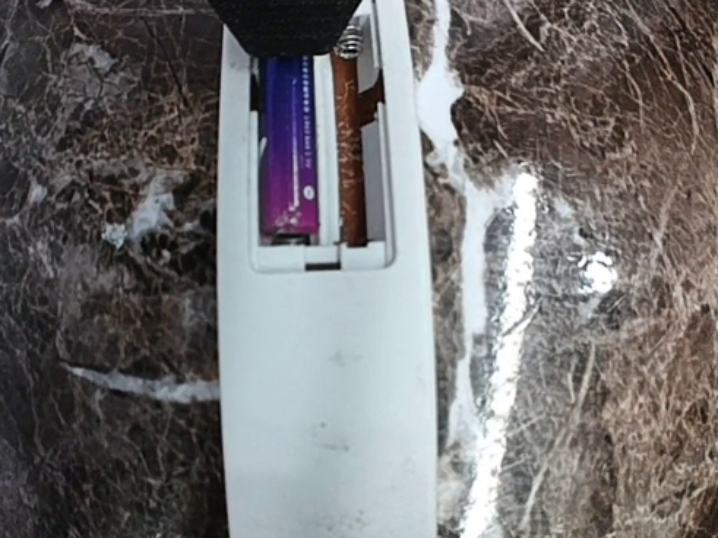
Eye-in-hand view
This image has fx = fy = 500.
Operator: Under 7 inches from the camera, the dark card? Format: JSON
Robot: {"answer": null}
Operator: How far back from the lens is pixel (202, 508) in inches? Round it. Format: JSON
Robot: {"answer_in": 4}
Operator: Camera-to-purple battery range in inches? Round it. Format: JSON
Robot: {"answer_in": 3}
Operator: Tell me how far it is between pixel (338, 347) and pixel (544, 440). Report lengths in inches. Round it. Format: JSON
Robot: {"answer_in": 2}
